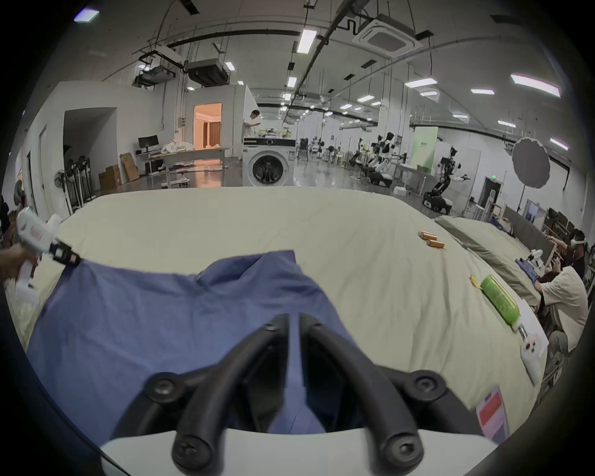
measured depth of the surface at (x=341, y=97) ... 6.30 m
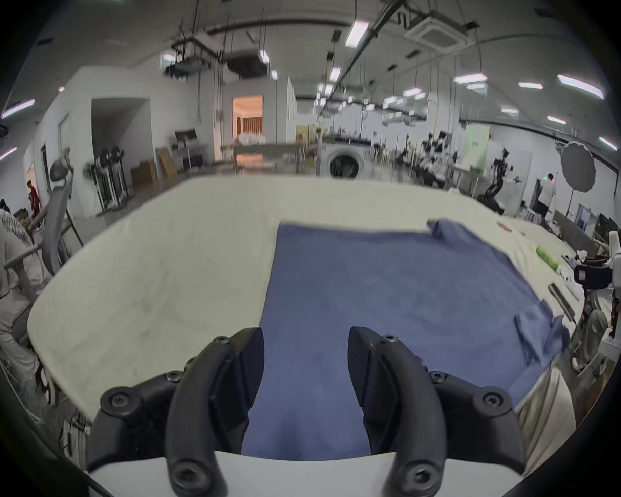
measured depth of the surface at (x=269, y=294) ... 0.29 m
